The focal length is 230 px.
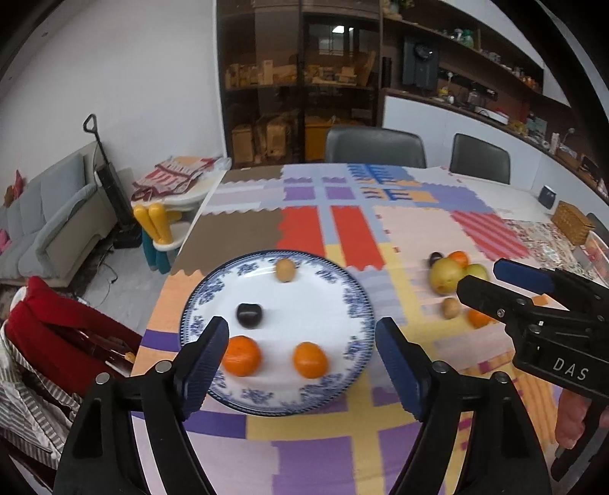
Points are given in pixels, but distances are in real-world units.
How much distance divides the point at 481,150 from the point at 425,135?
36.9cm

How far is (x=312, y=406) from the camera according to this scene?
17.6 centimetres

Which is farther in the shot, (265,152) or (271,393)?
(265,152)

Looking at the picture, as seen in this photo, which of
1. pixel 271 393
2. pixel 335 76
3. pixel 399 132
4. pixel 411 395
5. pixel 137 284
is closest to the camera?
pixel 411 395

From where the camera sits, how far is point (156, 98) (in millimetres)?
1074

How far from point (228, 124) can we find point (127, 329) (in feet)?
3.699

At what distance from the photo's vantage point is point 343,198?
48.2 cm

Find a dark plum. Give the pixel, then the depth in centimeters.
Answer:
(249, 315), 23.8 centimeters

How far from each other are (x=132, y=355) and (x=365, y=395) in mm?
308

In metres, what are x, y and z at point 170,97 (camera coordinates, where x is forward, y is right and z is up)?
(1.095, -0.875, 1.076)

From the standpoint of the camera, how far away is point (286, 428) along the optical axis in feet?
0.563

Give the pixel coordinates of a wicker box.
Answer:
(573,223)

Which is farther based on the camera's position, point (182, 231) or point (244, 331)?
point (182, 231)

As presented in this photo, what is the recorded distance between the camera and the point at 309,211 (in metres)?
0.439

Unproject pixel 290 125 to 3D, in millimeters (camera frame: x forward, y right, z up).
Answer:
(1203, -68, 779)

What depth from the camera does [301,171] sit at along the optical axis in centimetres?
60.0

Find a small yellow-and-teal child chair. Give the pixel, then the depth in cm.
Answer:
(160, 232), 107.8 cm

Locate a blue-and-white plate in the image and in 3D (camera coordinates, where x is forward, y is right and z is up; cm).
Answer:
(354, 301), at (26.8, 6.2, -5.0)

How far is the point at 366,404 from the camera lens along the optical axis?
18.6 centimetres

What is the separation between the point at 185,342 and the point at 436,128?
141.4cm

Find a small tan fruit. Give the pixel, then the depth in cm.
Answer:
[284,269], 29.0 cm

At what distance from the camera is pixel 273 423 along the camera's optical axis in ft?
0.572
